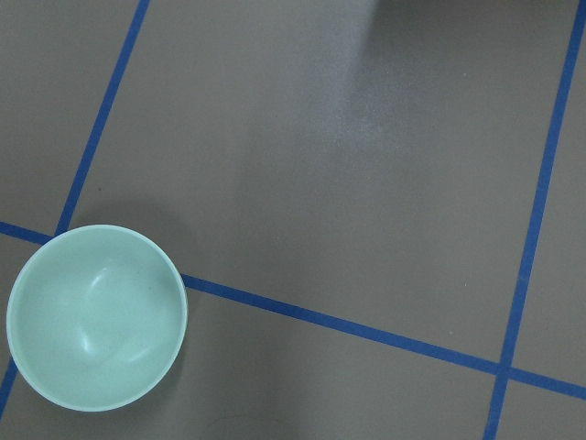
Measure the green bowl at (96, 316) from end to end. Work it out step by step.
Physical size ≈ 13.2 cm
Edge pixels: (30, 383), (162, 251)
Size in the image = sqrt((162 - 30)^2 + (383 - 251)^2) = 187 px
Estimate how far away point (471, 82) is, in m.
0.384
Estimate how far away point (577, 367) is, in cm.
35.5
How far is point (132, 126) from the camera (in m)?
0.386
